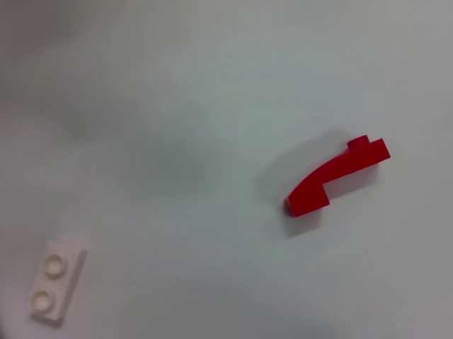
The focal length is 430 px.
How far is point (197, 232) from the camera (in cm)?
19.4
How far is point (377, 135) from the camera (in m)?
0.20
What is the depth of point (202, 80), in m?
0.20
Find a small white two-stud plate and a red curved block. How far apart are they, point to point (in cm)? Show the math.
Small white two-stud plate: at (53, 287), depth ≈ 18.7 cm
Red curved block: at (335, 176), depth ≈ 18.4 cm
Offset in the image plane ≈ 13.0 cm
Depth offset = 18.7 - 18.4 = 0.3 cm
Total distance = sqrt(offset in the image plane^2 + depth offset^2) = sqrt(13.0^2 + 0.3^2) = 13.0 cm
